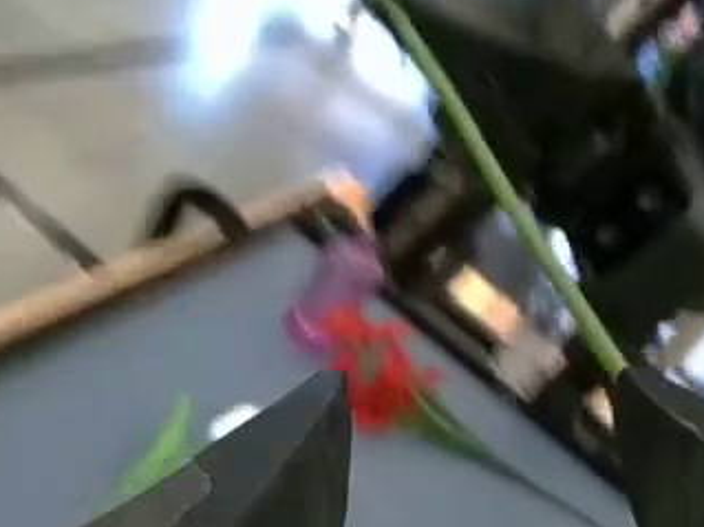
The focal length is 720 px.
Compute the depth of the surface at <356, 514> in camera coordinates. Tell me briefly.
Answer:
The surface at <356, 514> appears at a camera distance of 22.6 inches.
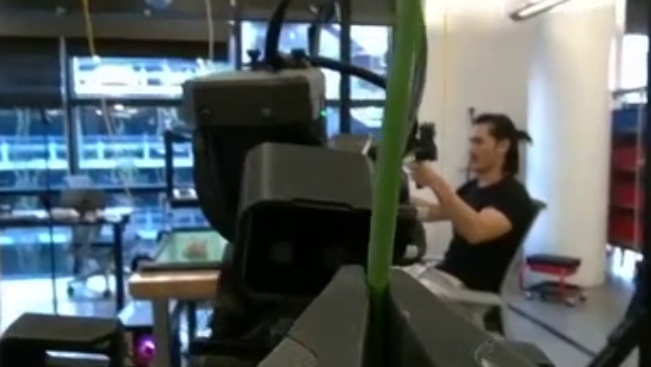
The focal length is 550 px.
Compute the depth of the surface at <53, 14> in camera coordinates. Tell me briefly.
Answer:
The surface at <53, 14> appears at a camera distance of 176.3 inches.
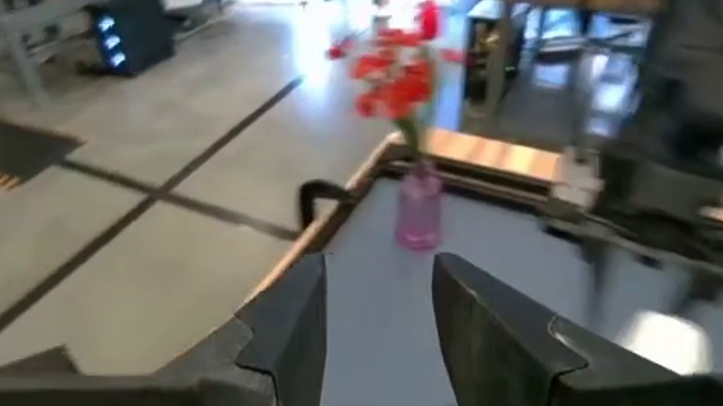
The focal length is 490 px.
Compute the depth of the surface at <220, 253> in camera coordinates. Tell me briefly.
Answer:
The surface at <220, 253> appears at a camera distance of 79.0 inches.
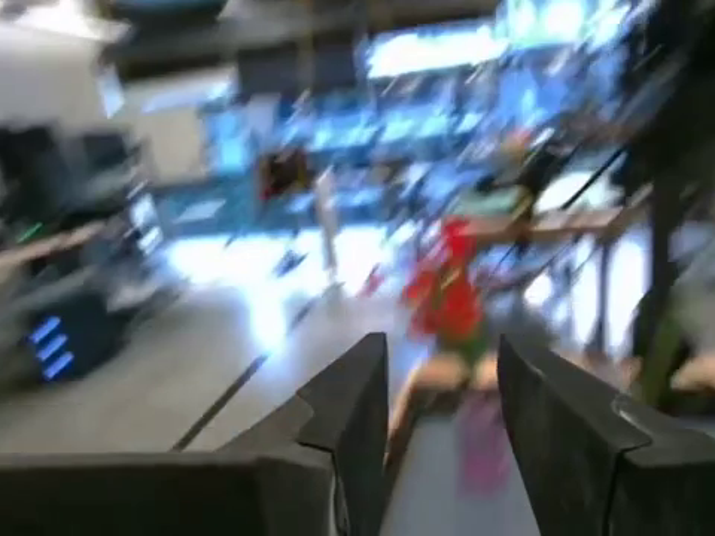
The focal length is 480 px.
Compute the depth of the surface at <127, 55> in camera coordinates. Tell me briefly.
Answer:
The surface at <127, 55> appears at a camera distance of 186.4 inches.
